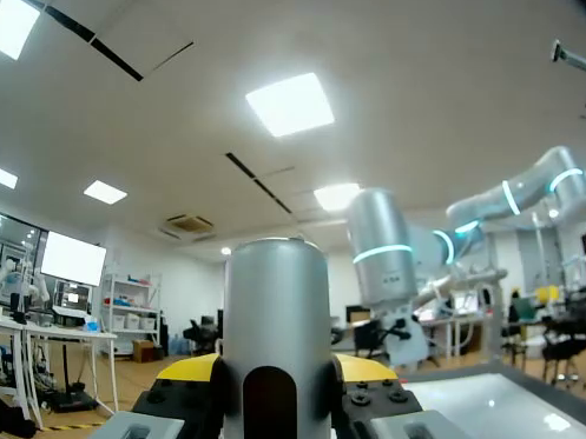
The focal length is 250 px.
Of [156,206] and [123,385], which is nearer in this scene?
[123,385]

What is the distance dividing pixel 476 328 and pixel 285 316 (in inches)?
210.41

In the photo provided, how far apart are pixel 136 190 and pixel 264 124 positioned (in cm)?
224.4

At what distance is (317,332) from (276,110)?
2.141m

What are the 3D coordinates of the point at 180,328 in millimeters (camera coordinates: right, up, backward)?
(-2449, -2347, -4676)

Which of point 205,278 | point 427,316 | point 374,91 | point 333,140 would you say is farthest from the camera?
point 205,278

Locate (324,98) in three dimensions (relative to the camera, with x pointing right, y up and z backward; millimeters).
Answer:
(268, 1014, -1893)

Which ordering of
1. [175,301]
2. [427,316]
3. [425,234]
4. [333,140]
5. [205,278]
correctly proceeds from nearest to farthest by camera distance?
[425,234] < [333,140] < [427,316] < [175,301] < [205,278]

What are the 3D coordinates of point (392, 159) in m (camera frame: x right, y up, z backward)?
(1.161, 0.730, -2.732)

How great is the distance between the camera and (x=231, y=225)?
4439 mm

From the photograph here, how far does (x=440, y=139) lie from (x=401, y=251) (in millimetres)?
2621

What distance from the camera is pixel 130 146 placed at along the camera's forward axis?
2256 millimetres

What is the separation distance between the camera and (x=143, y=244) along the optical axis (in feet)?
14.785

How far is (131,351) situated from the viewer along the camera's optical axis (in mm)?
3295

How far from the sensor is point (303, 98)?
6.172 feet

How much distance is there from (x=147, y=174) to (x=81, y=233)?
9.614ft

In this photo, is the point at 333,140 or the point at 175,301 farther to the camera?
the point at 175,301

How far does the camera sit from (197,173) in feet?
9.589

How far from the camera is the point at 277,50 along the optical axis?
151.4 centimetres

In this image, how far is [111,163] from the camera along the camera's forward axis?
7.978ft

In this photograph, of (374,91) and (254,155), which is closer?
(374,91)

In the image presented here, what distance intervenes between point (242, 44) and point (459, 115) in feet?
6.757

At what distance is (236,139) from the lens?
7.964 ft
